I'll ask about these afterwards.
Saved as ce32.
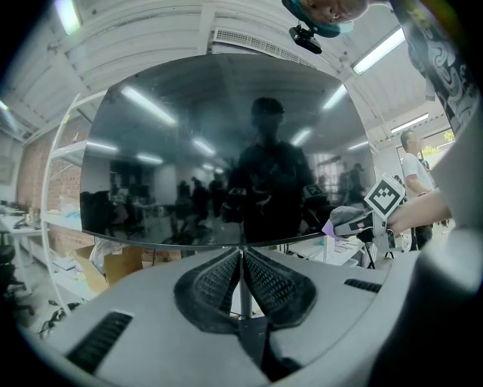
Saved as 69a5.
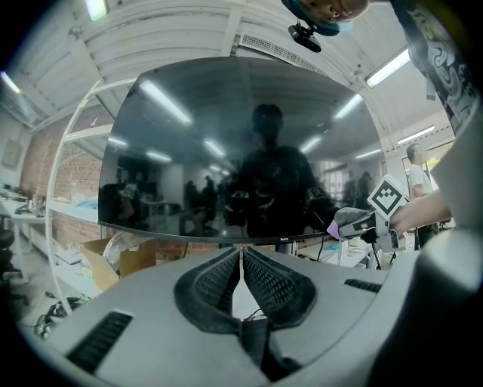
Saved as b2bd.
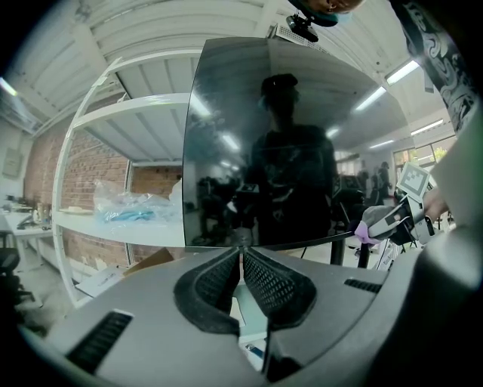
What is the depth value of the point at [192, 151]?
21.1 centimeters
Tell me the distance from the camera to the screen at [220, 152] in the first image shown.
25.4 centimeters
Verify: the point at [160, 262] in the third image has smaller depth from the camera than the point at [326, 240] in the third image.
nope
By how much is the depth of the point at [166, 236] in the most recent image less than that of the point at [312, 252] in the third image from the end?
68.5 centimeters
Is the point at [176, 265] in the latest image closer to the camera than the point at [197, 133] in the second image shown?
yep
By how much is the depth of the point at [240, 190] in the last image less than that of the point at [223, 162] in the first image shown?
4.5 centimeters
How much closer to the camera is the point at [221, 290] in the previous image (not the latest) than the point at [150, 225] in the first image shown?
17.4 centimeters
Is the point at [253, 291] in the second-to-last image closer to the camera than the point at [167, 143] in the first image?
yep
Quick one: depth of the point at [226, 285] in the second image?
8.3 centimeters
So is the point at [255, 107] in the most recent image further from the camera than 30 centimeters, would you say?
nope
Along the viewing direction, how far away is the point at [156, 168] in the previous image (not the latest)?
27.5 centimeters
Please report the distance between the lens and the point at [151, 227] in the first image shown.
25.2 centimeters
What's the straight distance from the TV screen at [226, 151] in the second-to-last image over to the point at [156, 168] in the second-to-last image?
20.4 centimeters
